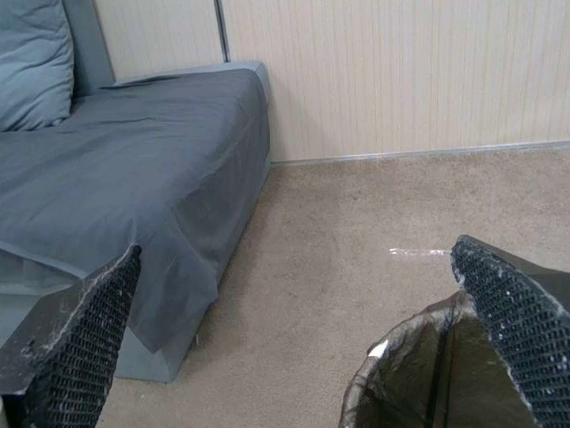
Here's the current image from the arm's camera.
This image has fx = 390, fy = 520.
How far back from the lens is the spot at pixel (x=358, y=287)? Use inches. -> Roughly 31.3 in.
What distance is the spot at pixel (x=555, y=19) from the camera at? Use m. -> Roughly 0.959 m.
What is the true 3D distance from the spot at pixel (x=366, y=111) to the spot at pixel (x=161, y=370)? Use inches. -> Roughly 31.0 in.
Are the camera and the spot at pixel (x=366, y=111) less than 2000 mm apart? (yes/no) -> Yes.
